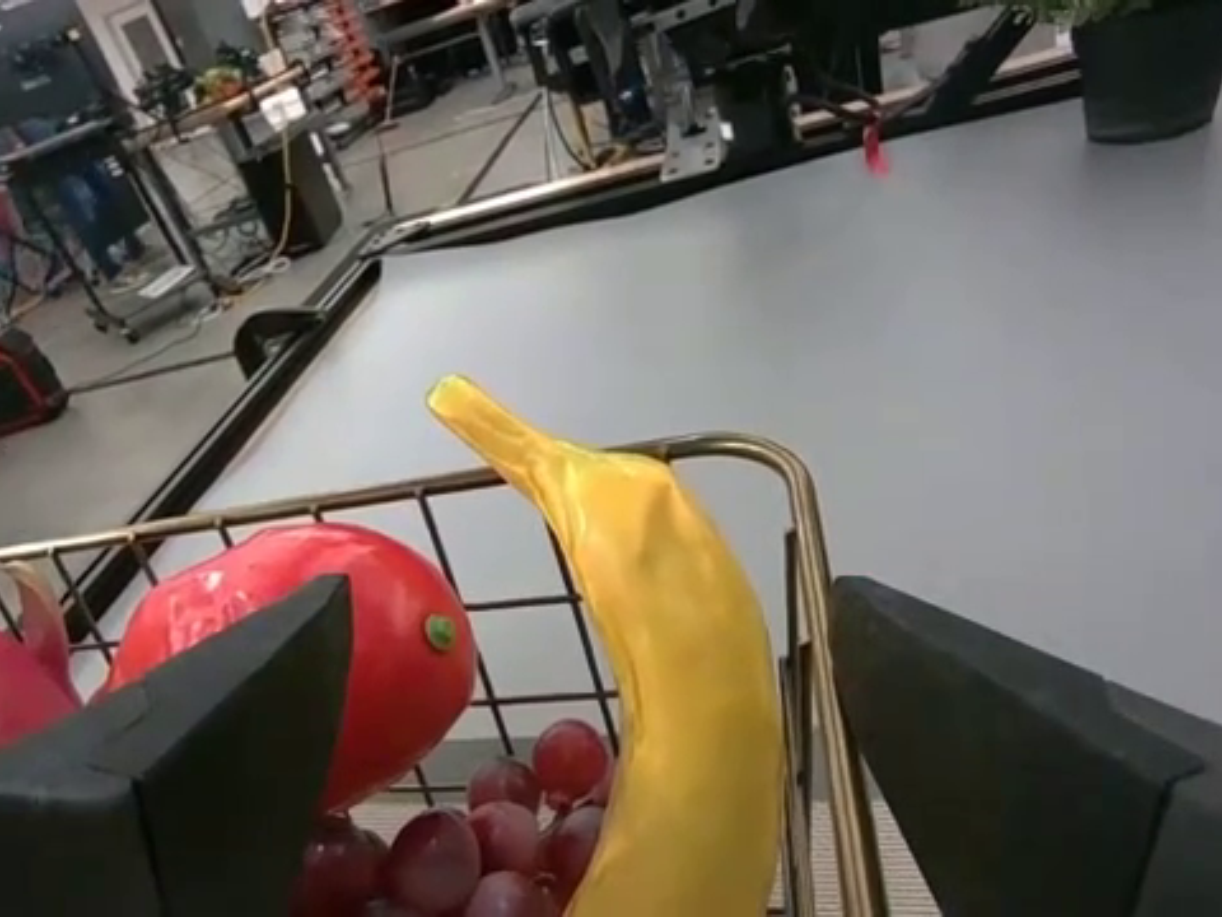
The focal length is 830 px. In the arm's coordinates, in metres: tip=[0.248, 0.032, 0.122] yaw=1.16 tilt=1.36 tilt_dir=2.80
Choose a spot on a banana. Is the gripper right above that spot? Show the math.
Banana: at (673, 610)
Where the gripper would land: below the image
Gap right in the image ≈ 0.008 m
Gap up in the image ≈ 0.034 m
Image right, in the arm's axes = (cos(yaw), sin(yaw)) = (cos(1.16), sin(1.16)) = (0.399, 0.917)
Image up, in the arm's axes = (-sin(yaw), cos(yaw)) = (-0.917, 0.399)
Move = gap right × image right + gap up × image up = 0.008 × (0.399, 0.917) + 0.034 × (-0.917, 0.399) = (-0.028, 0.021) m
Goal = tip + move = (0.248, 0.032) + (-0.028, 0.021) = (0.220, 0.053) m
Distance to move = √((-0.028)² + 0.021²) = 0.035 m
Lined up (within 0.02 m)? 0.035 ≥ 0.02, so no
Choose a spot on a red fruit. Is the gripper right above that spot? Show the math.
Red fruit: at (413, 671)
Where the gripper would land: below the image
Gap right in the image ≈ -0.043 m
Gap up in the image ≈ 0.031 m
Image right, in the arm's axes = (cos(yaw), sin(yaw)) = (cos(1.16), sin(1.16)) = (0.399, 0.917)
Image up, in the arm's axes = (-sin(yaw), cos(yaw)) = (-0.917, 0.399)
Move = gap right × image right + gap up × image up = -0.043 × (0.399, 0.917) + 0.031 × (-0.917, 0.399) = (-0.046, -0.027) m
Goal = tip + move = (0.248, 0.032) + (-0.046, -0.027) = (0.202, 0.005) m
Distance to move = √((-0.046)² + (-0.027)²) = 0.053 m
Lined up (within 0.02 m)? 0.053 ≥ 0.02, so no
